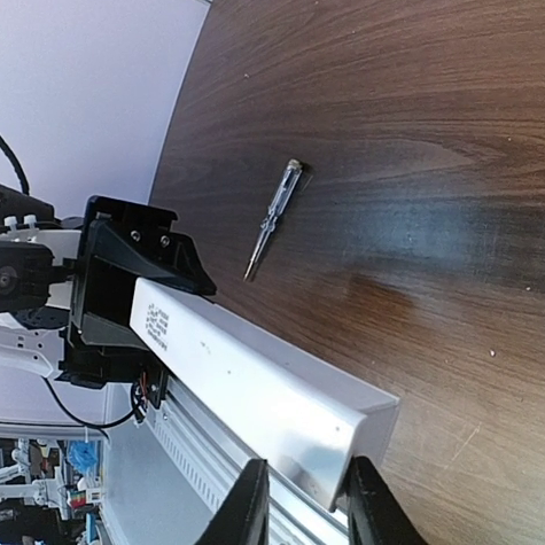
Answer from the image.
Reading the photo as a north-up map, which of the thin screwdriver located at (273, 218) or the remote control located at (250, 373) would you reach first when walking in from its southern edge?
the remote control
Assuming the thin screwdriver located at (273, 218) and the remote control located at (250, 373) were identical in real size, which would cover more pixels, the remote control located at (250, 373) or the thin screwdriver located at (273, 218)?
the remote control
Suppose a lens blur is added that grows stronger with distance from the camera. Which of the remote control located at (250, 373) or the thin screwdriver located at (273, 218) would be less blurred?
the remote control
